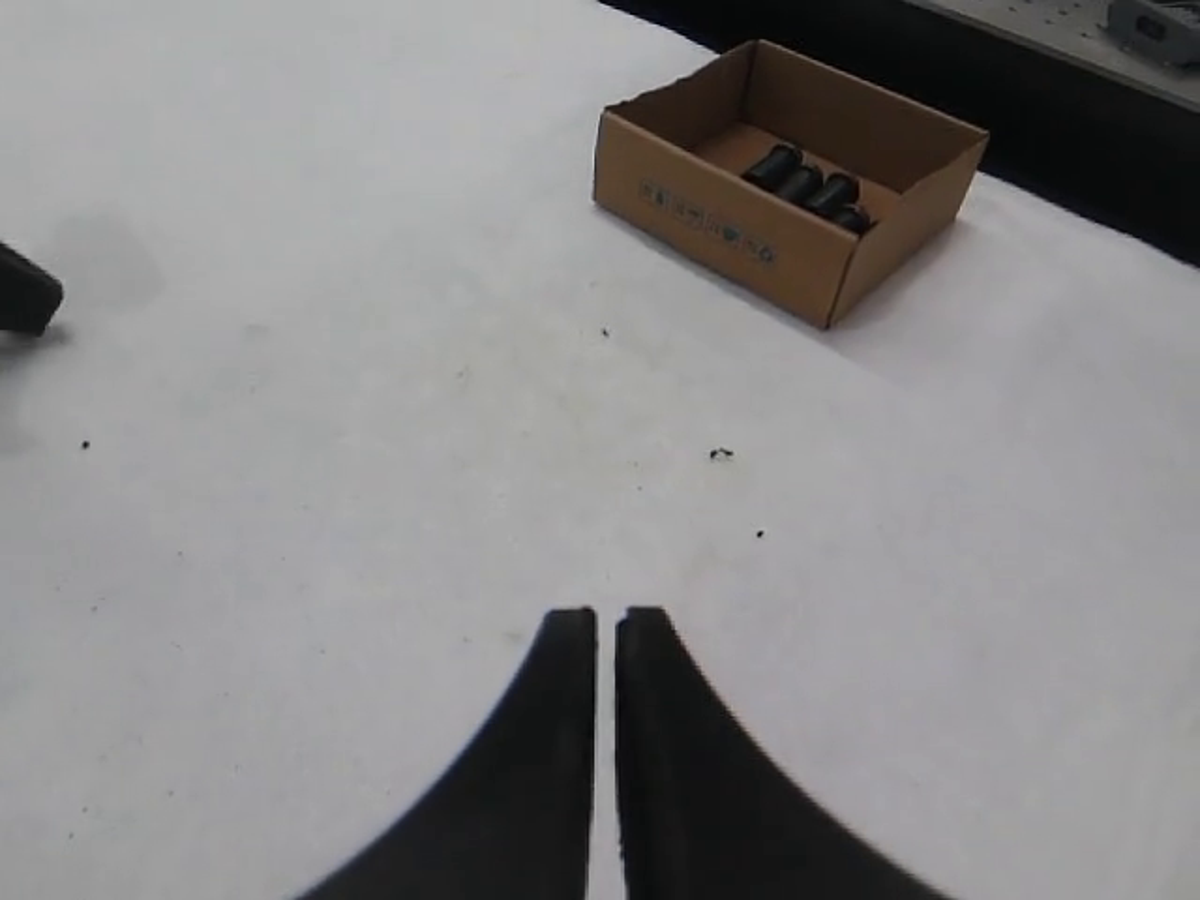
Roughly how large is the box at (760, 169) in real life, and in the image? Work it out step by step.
Actual size ≈ 18.7 cm
Edges: (610, 107), (932, 241)
Apparent size = √((932 - 610)² + (241 - 107)²) = 349 px
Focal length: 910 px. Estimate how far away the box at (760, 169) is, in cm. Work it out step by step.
Distance from the camera = focal length × actual size / apparent size = 910 × 18.7 / 349 = 48.8 cm
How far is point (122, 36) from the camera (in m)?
0.591
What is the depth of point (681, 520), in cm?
35.0
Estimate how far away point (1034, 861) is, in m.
0.270
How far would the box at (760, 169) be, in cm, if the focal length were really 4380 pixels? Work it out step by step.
Distance from the camera = focal length × actual size / apparent size = 4380 × 18.7 / 349 = 234.7 cm
